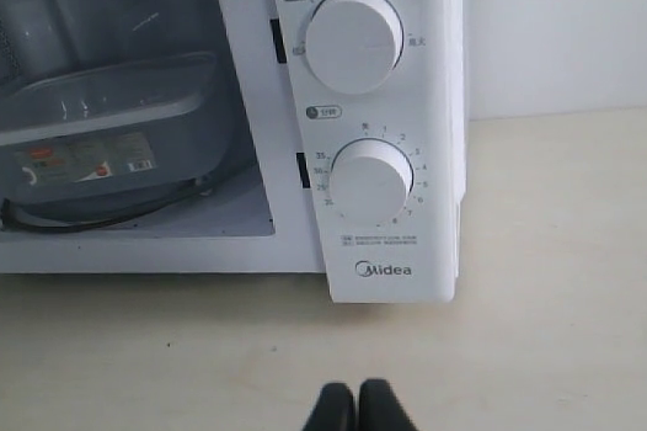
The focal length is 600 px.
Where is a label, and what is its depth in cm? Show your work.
Location: (54, 164)
Endpoints: (23, 168), (152, 152)
Span in the image = √((152 − 23)² + (168 − 152)²) = 130 px
True span ≈ 10.7 cm
Depth = focal length × true span / span in the image = 600 × 10.7 / 130 = 49.4 cm
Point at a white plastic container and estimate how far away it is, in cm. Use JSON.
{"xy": [148, 122], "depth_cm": 44.9}
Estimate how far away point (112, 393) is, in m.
0.38
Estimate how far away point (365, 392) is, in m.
0.11
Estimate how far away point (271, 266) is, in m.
0.43
